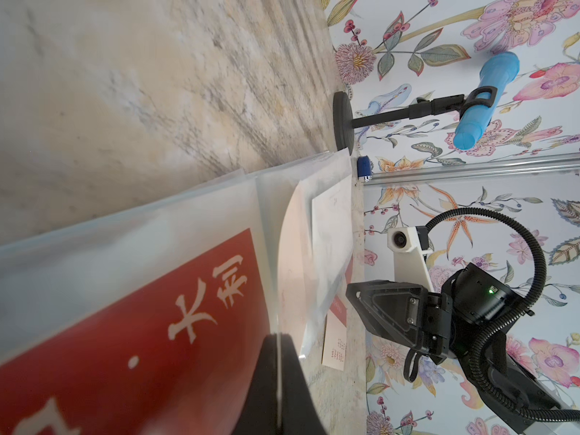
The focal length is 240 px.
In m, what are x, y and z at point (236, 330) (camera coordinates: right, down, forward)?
(-0.025, 0.048, 0.112)

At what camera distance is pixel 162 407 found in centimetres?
7.8

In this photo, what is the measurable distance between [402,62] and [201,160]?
1.582ft

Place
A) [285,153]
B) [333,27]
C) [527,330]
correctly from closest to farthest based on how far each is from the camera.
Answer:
[285,153] → [333,27] → [527,330]

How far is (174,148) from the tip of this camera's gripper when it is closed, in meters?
0.089

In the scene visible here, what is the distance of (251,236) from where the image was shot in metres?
0.129

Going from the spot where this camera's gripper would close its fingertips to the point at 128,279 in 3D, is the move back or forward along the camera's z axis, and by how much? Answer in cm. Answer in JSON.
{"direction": "back", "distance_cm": 2.3}

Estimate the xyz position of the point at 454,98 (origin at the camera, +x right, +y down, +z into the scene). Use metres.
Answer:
(0.254, -0.173, 0.385)

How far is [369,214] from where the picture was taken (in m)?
0.869

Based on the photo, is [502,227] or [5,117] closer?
[5,117]

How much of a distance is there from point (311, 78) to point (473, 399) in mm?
815

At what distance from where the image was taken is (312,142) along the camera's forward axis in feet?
0.976

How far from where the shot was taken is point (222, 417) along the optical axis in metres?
0.102

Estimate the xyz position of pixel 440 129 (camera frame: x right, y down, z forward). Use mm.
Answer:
(378, -208, 626)

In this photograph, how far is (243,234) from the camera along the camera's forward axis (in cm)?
12.3

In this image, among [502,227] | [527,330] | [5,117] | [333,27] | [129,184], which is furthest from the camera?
[502,227]

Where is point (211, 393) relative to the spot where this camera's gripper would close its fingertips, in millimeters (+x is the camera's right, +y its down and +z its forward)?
(-27, 17, 1)

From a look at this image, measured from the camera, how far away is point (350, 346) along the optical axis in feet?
1.566

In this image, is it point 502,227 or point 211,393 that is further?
point 502,227

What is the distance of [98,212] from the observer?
0.245ft

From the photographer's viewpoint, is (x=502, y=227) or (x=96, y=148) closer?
(x=96, y=148)

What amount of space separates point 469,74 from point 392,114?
191 millimetres

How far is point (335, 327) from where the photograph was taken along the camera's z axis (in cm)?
36.3

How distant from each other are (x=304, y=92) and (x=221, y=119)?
0.559 feet

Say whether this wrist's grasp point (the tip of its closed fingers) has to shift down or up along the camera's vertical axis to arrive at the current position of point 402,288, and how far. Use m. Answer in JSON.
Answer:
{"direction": "down", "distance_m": 0.027}

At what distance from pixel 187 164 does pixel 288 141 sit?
0.130 meters

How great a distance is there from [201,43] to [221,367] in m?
0.144
